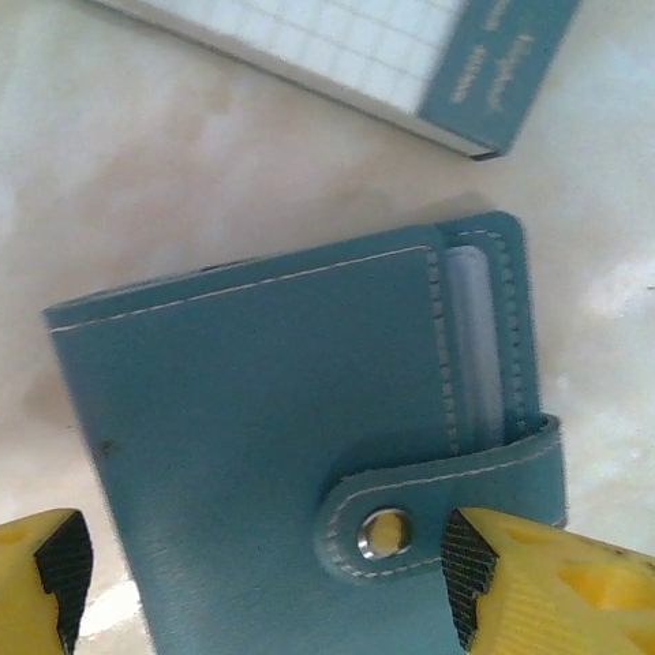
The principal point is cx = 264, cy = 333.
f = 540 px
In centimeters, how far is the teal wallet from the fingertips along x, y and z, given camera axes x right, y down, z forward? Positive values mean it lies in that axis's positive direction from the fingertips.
-0.1, -2.3, -0.5
